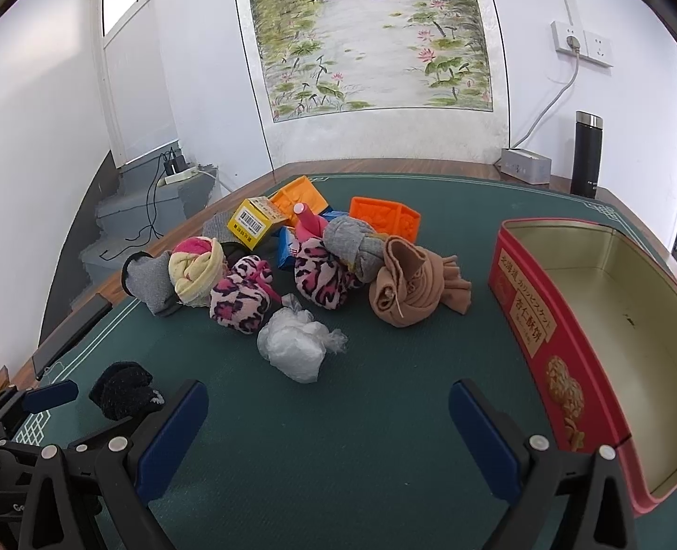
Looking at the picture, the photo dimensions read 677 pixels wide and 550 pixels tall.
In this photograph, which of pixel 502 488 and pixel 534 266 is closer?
pixel 502 488

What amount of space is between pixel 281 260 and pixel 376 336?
116mm

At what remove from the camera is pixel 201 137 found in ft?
3.167

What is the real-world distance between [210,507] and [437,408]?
0.495 ft

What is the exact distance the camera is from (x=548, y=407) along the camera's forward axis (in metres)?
0.132

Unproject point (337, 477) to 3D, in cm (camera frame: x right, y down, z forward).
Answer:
(0.0, 10.9, 12.8)

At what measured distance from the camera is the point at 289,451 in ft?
0.474

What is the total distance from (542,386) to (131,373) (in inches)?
11.27

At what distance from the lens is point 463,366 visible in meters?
0.179

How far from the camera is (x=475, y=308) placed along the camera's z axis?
22.4 centimetres

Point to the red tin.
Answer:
(616, 353)

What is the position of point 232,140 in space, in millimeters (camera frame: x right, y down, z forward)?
(-378, -495, 916)

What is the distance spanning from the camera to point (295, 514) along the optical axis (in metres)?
0.111

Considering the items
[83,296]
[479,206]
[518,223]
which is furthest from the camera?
[83,296]

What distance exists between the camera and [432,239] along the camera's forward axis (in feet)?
1.081

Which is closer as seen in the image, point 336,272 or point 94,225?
point 336,272

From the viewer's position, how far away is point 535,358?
15.7 centimetres

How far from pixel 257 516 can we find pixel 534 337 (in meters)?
0.207
